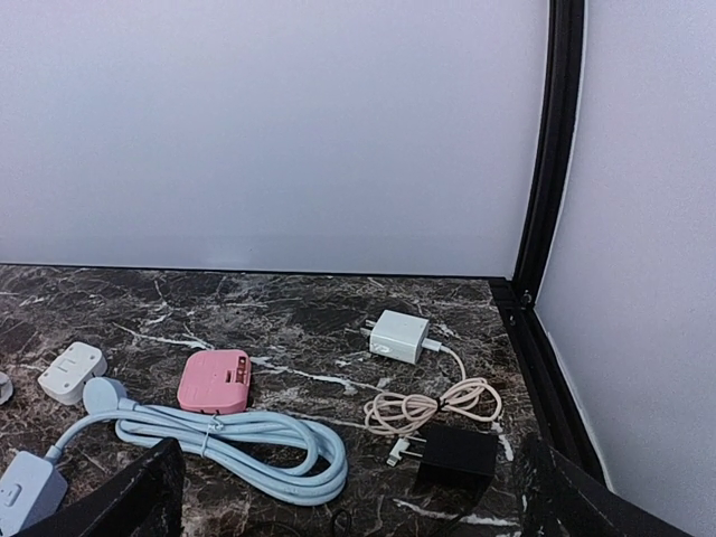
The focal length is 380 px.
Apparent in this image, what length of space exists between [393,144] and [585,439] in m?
0.359

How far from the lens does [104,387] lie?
0.814 ft

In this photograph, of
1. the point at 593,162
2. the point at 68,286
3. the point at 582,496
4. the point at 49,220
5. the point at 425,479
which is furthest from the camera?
the point at 49,220

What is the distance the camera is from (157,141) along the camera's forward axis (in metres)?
0.414

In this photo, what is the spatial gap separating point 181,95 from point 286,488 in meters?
0.410

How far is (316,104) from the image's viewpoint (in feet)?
1.267

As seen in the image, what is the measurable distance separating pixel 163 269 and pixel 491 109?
0.475 metres

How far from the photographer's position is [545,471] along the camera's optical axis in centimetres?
7.5

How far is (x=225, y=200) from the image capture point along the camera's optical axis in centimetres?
45.0

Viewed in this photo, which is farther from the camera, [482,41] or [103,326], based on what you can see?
[103,326]

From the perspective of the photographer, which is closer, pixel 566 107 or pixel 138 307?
pixel 566 107

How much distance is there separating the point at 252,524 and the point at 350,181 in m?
0.351

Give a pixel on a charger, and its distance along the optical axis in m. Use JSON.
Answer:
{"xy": [398, 335], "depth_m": 0.320}

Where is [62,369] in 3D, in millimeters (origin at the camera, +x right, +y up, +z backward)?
(-270, -95, -284)

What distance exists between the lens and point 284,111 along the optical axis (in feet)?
1.284

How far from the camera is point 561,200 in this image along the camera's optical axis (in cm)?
39.1

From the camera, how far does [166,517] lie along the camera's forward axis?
7.8cm

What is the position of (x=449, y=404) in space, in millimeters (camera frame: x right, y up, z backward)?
(74, -98, -261)
